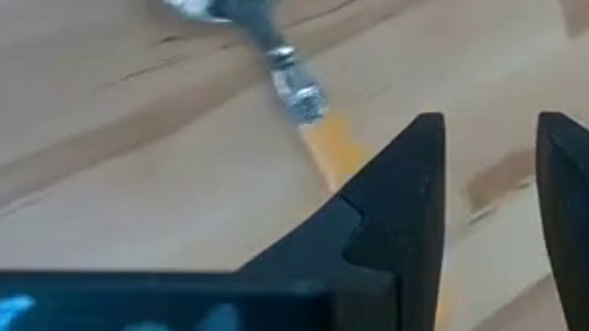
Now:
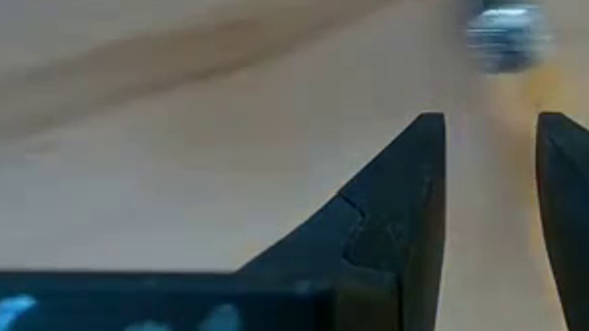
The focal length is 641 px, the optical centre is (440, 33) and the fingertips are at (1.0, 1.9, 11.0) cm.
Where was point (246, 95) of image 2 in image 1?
[155, 159]
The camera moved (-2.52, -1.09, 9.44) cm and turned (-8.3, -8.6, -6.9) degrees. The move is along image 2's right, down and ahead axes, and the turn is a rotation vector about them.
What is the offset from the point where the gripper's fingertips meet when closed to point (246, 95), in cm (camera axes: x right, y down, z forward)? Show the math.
Match in image 1: (155, 159)
Lens distortion: small
Without the rotation = (155, 159) rotated by (8.3, 8.6, 6.9) degrees = (260, 33)
Disparity in y = 33 - 95 = -62 px
Pixels from centre = 33 - 33 = 0 px
Depth = (focal length * move down - pixels from centre * move ahead) / disparity = (641 * (-1.09) - 0 * 9.44) / (-62) = (-698.69 - 0) / (-62) = -698.69 / (-62) = 11.3 cm
Right of the camera = (x - centre x) * depth / focal length = (246 - 440) * 11.3 / 641 = -3.4 cm
Down from the camera = (y - centre y) * depth / focal length = (95 - 33) * 11.3 / 641 = 1.1 cm
From the fingertips = (right, down, depth) - fingertips = (-3.4, 1.1, 11.3) - (1.0, 1.9, 11.0) = (-4.4, -0.8, 0.3) cm
Between the fingers? maybe
